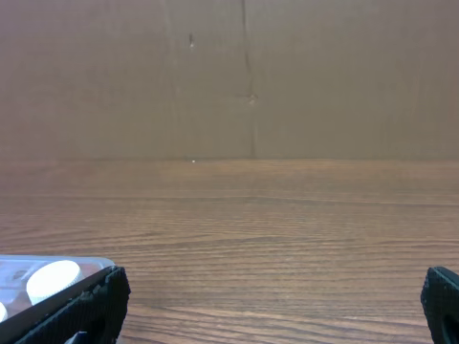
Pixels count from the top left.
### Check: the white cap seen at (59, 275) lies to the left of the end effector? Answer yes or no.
yes

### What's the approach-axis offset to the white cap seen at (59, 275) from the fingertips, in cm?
8.3 cm

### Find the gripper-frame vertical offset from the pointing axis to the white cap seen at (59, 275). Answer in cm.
down 7.6 cm

